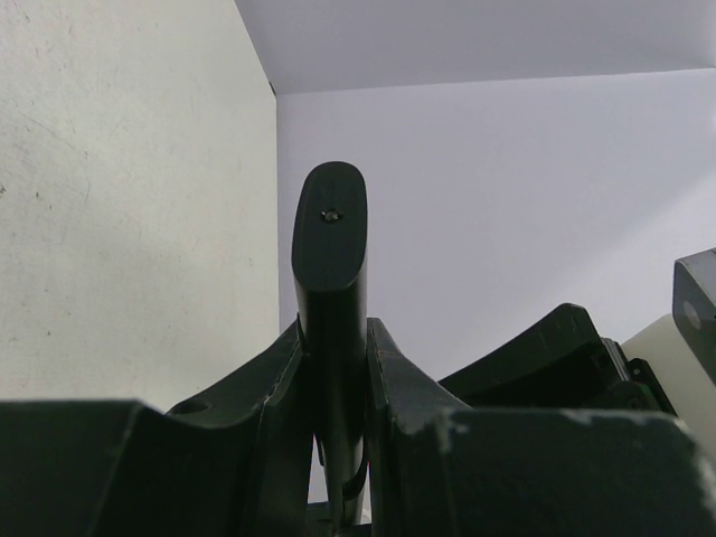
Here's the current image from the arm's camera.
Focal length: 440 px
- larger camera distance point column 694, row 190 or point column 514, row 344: point column 694, row 190
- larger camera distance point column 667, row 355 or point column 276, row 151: point column 276, row 151
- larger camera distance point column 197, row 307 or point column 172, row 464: point column 197, row 307
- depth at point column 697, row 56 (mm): 892
